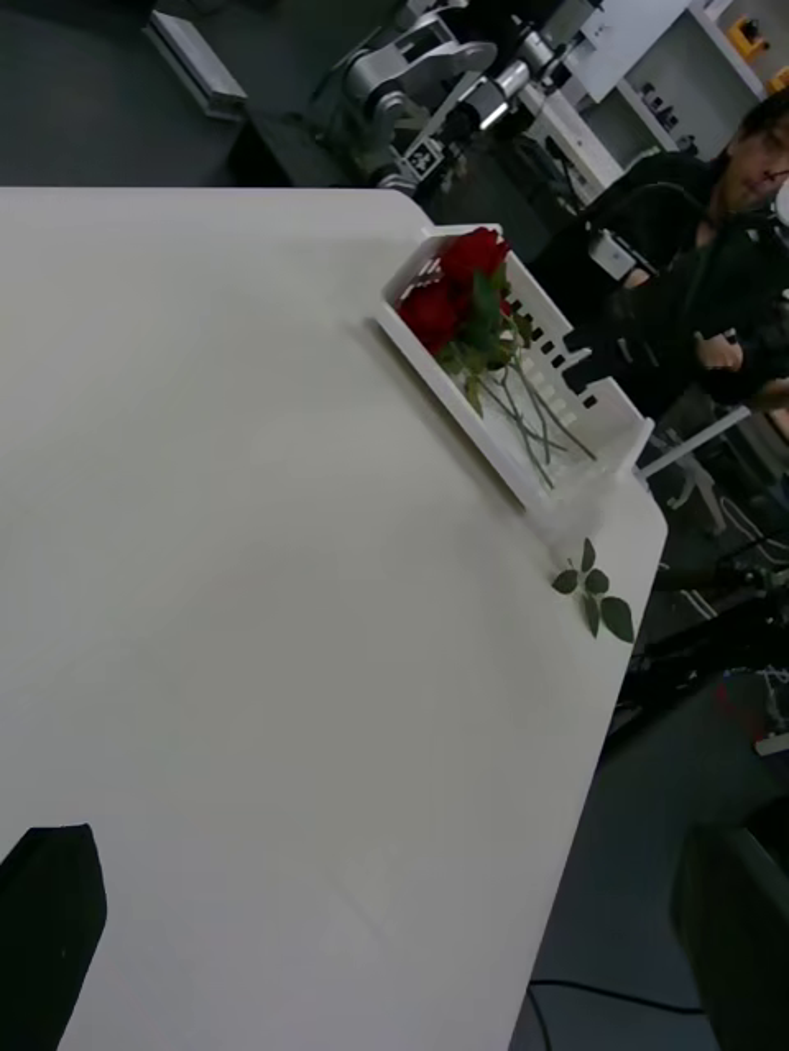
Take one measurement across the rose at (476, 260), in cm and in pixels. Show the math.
Actual span ≈ 6.3 cm
Opposite edges: (456, 240), (492, 276)
Span in the image = √((492 - 456)² + (276 - 240)²) = 51 px
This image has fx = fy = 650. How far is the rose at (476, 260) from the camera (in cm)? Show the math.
Depth = focal length × actual span / span in the image = 650 × 6.3 / 51 = 80.3 cm
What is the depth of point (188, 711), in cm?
39.8
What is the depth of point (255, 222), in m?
0.734
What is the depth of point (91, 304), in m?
0.515
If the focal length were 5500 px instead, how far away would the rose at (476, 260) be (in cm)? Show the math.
Depth = focal length × actual span / span in the image = 5500 × 6.3 / 51 = 679.4 cm
